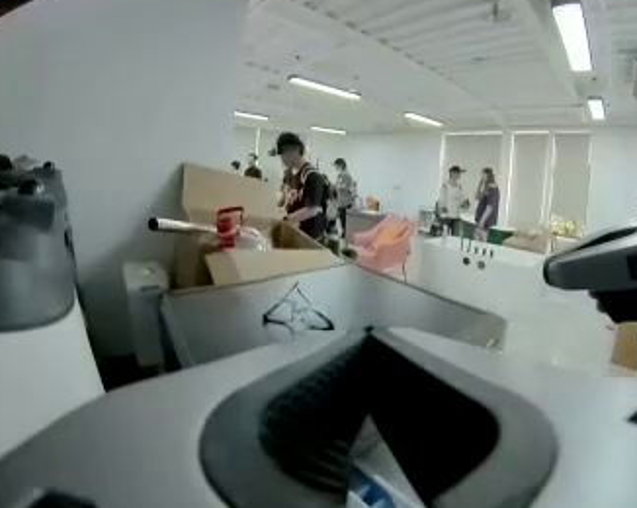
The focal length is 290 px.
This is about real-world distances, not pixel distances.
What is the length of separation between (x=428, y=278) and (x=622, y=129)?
4689 mm

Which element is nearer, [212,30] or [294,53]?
[212,30]

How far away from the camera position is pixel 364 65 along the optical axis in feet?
11.150

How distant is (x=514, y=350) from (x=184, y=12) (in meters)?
3.583

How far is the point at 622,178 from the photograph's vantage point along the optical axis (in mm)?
3497

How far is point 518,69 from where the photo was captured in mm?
2683

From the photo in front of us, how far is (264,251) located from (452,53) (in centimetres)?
334.4

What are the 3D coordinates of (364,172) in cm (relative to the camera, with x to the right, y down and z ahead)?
(96.6, -172.0, 603.9)

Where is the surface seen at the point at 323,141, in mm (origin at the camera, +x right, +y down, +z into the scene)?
(69, -2452, 6131)

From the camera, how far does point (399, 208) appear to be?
589.0 cm

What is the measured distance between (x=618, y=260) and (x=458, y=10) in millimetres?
2760

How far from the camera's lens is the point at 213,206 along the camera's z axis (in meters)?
1.532

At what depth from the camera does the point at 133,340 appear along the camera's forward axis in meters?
1.605

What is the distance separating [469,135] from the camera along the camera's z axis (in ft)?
17.225

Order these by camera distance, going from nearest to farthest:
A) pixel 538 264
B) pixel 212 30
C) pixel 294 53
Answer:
pixel 212 30 < pixel 538 264 < pixel 294 53

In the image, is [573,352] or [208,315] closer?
[208,315]

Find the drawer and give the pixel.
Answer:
[372,499]

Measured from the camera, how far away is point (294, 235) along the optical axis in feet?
5.342
